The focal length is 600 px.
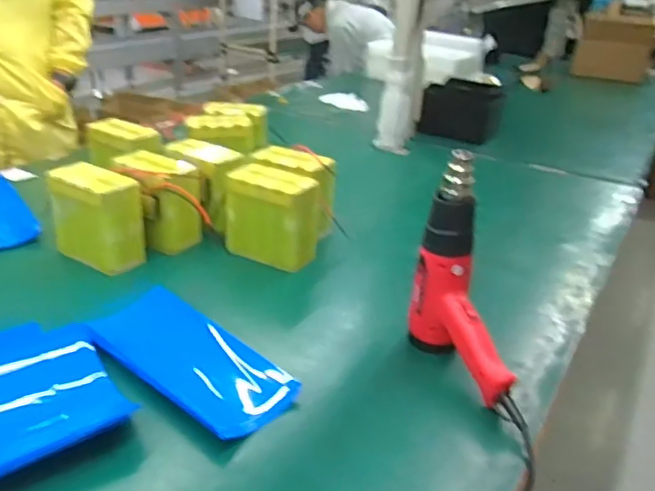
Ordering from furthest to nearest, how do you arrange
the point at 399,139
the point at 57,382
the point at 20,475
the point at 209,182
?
the point at 399,139 > the point at 209,182 > the point at 57,382 > the point at 20,475

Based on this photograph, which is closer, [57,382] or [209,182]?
[57,382]

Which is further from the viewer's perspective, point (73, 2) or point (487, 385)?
point (73, 2)

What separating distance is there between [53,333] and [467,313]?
1.689 ft

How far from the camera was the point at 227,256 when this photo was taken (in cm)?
100.8

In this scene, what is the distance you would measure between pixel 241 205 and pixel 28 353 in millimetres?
399

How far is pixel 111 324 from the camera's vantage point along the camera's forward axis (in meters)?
0.768

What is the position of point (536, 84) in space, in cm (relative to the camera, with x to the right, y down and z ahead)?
(81.0, -62.6, 237.2)

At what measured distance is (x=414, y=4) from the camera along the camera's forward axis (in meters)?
1.458

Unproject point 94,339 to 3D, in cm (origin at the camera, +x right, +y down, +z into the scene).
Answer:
(-29.6, 12.0, 74.9)

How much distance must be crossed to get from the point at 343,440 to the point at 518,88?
2233 millimetres

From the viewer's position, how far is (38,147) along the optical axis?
1.647m

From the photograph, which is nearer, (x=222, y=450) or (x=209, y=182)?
(x=222, y=450)

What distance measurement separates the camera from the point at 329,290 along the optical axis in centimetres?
101.3

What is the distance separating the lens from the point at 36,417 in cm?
65.9

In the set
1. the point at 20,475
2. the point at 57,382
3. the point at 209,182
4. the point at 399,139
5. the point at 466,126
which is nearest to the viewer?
the point at 20,475

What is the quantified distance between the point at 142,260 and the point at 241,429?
1.470ft

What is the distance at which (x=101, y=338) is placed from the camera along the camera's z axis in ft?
2.466

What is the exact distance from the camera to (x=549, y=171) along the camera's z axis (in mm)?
1482

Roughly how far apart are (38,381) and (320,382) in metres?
0.339

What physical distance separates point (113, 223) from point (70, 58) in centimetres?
102.9

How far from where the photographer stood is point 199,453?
2.114 ft

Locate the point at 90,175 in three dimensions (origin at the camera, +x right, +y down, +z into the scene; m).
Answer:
(-0.375, -0.111, 0.934)
